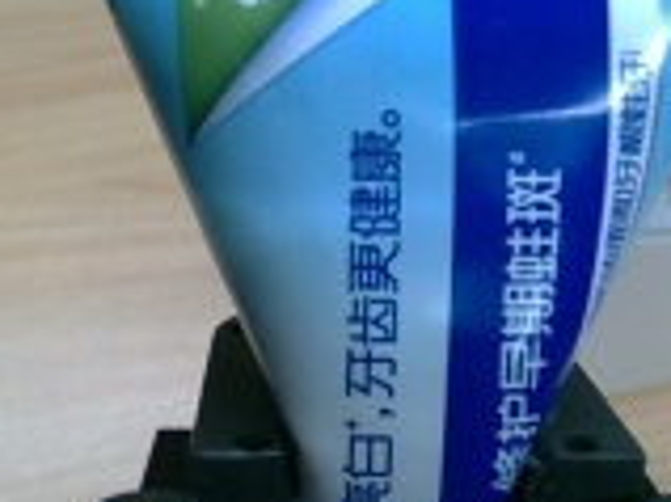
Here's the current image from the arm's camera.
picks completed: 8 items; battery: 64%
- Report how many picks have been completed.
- 8 items have been picked so far.
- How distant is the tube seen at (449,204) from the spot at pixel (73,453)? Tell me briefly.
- Around 8.5 inches, point to point.
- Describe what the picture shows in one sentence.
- A shiny blue and silvery tube with Chinese writing on it sits between two black gripper fingers, with a light wood-grain surface behind it.
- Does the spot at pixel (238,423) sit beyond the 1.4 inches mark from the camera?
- yep
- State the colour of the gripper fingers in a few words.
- Black
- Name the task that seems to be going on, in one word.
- Grasping
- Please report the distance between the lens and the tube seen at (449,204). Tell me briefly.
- That's 2.7 inches.
